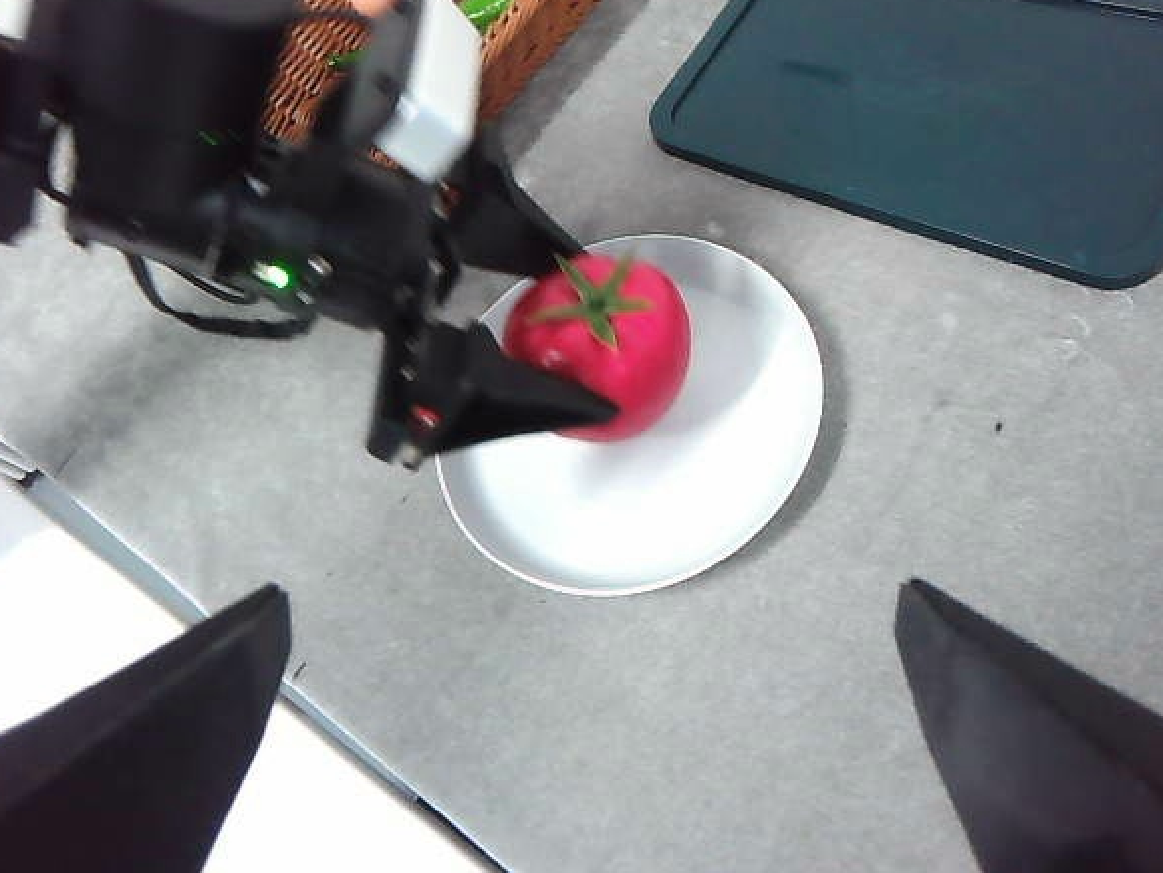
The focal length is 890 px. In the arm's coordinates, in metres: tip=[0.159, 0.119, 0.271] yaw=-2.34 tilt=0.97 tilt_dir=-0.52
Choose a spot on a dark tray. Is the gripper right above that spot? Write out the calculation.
Dark tray: pixel (1021, 120)
Where the gripper would land: (826, 829)
Gap right in the picture ≈ 0.132 m
Gap up in the picture ≈ 0.304 m
Picture right, in the arm's axes = (cos(yaw), sin(yaw)) = (cos(-2.34), sin(-2.34)) = (-0.696, -0.718)
Picture up, in the arm's axes = (-sin(yaw), cos(yaw)) = (0.718, -0.696)
Move = gap right × picture right + gap up × picture up = 0.132 × (-0.696, -0.718) + 0.304 × (0.718, -0.696) = (0.126, -0.306) m
Goal = tip + move = (0.159, 0.119) + (0.126, -0.306) = (0.285, -0.187) m
Length of the move = √(0.126² + (-0.306)²) = 0.331 m
Lined up (within 0.02 m)? 0.331 ≥ 0.02, so no
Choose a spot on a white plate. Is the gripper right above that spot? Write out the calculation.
White plate: pixel (632, 516)
Where the gripper would land: (826, 829)
Gap right in the picture ≈ -0.068 m
Gap up in the picture ≈ 0.126 m
Picture right, in the arm's axes = (cos(yaw), sin(yaw)) = (cos(-2.34), sin(-2.34)) = (-0.696, -0.718)
Picture up, in the arm's axes = (-sin(yaw), cos(yaw)) = (0.718, -0.696)
Move = gap right × picture right + gap up × picture up = -0.068 × (-0.696, -0.718) + 0.126 × (0.718, -0.696) = (0.138, -0.039) m
Goal = tip + move = (0.159, 0.119) + (0.138, -0.039) = (0.297, 0.080) m
Length of the move = √(0.138² + (-0.039)²) = 0.143 m
Lined up (within 0.02 m)? 0.143 ≥ 0.02, so no
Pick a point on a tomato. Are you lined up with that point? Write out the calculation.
Tomato: pixel (602, 324)
Where the gripper would land: (826, 829)
Gap right in the picture ≈ -0.052 m
Gap up in the picture ≈ 0.167 m
Picture right, in the arm's axes = (cos(yaw), sin(yaw)) = (cos(-2.34), sin(-2.34)) = (-0.696, -0.718)
Picture up, in the arm's axes = (-sin(yaw), cos(yaw)) = (0.718, -0.696)
Move = gap right × picture right + gap up × picture up = -0.052 × (-0.696, -0.718) + 0.167 × (0.718, -0.696) = (0.156, -0.079) m
Goal = tip + move = (0.159, 0.119) + (0.156, -0.079) = (0.315, 0.040) m
Length of the move = √(0.156² + (-0.079)²) = 0.175 m
Lined up (within 0.02 m)? 0.175 ≥ 0.02, so no
